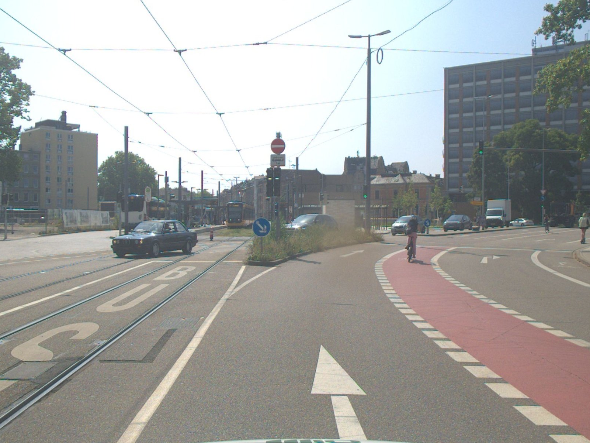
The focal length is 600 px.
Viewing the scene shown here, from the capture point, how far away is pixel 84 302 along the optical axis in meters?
10.3

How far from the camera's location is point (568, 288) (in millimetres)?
14106

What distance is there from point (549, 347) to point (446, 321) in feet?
6.06

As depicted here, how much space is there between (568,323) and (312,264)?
1057 cm

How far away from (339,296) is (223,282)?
3.12 meters

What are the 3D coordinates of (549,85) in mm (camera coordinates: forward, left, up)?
(30204, -12825, 6504)

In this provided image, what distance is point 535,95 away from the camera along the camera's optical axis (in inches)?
1272

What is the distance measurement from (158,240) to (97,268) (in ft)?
19.0

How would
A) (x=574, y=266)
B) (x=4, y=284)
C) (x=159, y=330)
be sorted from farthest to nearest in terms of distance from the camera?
(x=574, y=266) > (x=4, y=284) > (x=159, y=330)

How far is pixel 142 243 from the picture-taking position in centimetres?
2225

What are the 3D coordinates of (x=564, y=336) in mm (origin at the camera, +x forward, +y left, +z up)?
(7991, -3575, -1452)

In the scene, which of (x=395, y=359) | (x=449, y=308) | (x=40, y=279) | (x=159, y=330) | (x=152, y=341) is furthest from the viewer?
(x=40, y=279)

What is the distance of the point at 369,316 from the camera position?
366 inches

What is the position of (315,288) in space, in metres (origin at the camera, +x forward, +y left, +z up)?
(12.97, -0.44, -1.38)

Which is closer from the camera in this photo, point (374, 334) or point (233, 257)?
point (374, 334)

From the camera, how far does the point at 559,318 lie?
31.7 ft

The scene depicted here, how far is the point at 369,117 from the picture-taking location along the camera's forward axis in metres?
36.7

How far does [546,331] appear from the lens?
8.40 m

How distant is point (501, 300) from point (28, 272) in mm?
11793

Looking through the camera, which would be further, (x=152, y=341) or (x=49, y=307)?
(x=49, y=307)

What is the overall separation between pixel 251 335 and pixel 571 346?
394 centimetres

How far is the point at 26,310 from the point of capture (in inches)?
365
